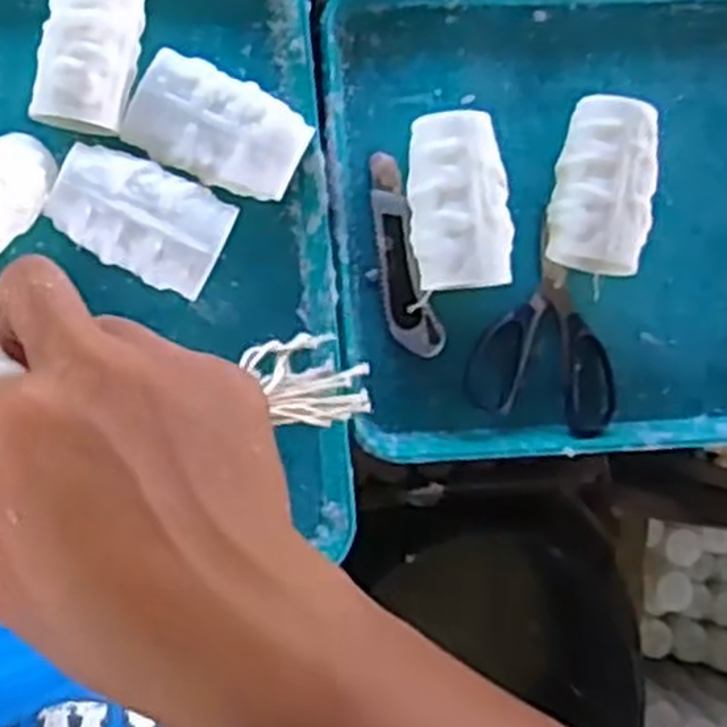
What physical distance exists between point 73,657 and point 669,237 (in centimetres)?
57.8

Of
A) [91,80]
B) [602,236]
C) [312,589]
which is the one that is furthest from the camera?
[602,236]

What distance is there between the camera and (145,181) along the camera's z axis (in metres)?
0.617

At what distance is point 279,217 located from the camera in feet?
2.220

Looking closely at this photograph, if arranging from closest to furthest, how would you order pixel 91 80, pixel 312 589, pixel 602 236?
pixel 312 589 → pixel 91 80 → pixel 602 236

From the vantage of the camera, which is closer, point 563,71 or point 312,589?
point 312,589

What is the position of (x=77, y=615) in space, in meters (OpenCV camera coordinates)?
(-0.078, 0.067, 0.266)

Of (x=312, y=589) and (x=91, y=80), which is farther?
(x=91, y=80)

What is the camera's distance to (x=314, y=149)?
666mm

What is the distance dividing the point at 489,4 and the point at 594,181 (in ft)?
0.496

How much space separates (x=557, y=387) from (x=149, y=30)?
0.382 meters

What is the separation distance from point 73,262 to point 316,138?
0.190 metres

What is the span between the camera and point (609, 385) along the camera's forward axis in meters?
0.721

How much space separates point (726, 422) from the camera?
28.90 inches

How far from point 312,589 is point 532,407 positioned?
1.475ft

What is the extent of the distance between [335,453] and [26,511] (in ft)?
1.367

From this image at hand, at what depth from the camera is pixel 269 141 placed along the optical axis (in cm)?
62.7

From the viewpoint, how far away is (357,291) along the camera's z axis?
2.267 feet

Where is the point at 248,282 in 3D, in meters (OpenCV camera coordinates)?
(-0.081, -0.058, 0.675)

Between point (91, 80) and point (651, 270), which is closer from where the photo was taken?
point (91, 80)

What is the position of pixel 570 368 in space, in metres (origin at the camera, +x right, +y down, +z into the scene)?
(0.142, -0.001, 0.712)

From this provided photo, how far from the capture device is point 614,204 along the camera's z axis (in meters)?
0.675

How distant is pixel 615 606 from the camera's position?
116.6 cm
